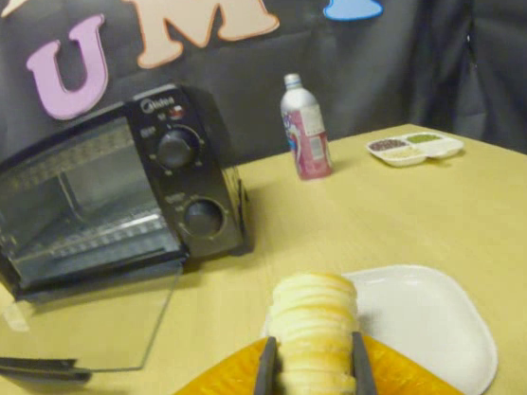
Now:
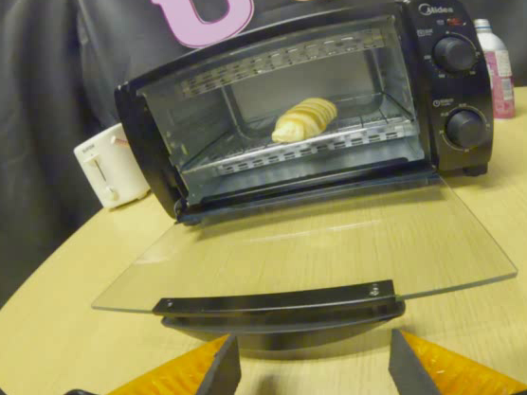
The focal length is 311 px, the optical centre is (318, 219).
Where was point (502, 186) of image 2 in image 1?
[259, 265]
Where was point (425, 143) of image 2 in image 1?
[174, 234]
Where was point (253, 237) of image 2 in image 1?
[64, 315]
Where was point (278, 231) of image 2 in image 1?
[78, 311]
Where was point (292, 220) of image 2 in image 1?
[89, 301]
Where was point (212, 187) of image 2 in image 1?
[37, 271]
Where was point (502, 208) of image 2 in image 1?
[242, 290]
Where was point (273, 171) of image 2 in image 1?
[75, 258]
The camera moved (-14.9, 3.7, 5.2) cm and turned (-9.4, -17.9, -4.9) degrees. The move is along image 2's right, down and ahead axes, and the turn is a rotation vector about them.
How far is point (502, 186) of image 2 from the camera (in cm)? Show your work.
Same point in image 1: (259, 265)
Lens distortion: too large to triangulate
Depth ≈ 27.6 cm
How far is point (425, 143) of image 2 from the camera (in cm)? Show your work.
Same point in image 1: (174, 234)
Lens distortion: too large to triangulate
Depth ≈ 27.0 cm
